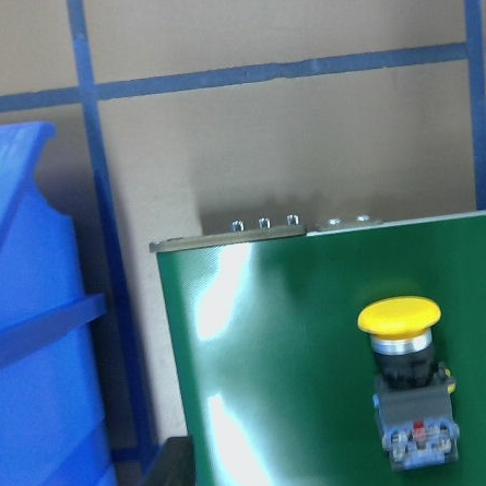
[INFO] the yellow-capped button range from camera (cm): 25.1
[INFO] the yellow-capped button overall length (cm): 4.0
